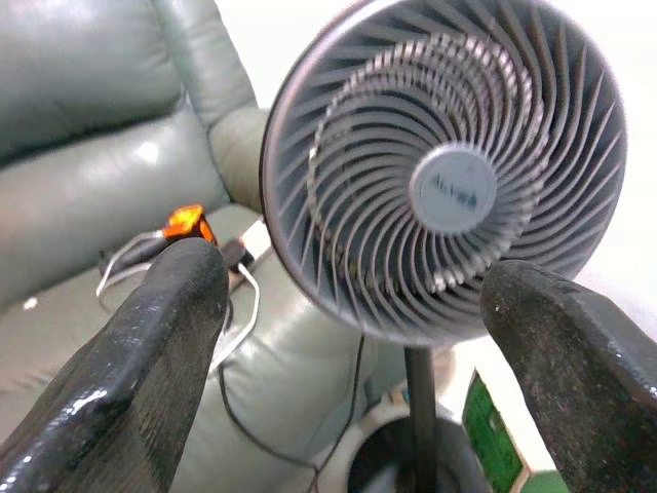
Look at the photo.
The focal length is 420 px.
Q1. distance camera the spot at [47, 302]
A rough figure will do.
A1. about 79 cm

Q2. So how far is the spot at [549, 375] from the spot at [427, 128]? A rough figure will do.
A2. about 22 cm

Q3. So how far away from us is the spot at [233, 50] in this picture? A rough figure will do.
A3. about 101 cm

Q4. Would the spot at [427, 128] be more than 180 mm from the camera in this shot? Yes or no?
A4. yes

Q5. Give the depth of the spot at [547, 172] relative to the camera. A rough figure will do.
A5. about 28 cm

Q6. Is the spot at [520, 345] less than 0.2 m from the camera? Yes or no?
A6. yes

